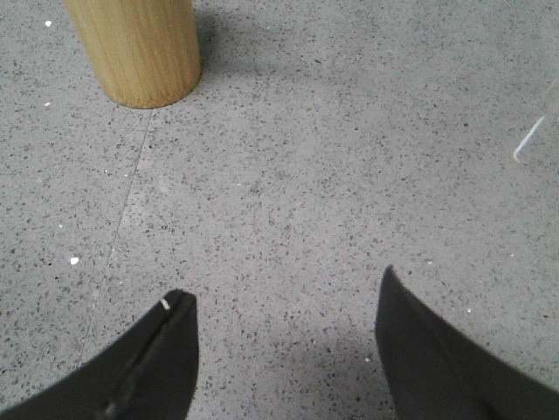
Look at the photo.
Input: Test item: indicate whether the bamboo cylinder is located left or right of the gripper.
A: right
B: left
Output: B
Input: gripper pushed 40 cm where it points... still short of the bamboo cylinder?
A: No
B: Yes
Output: A
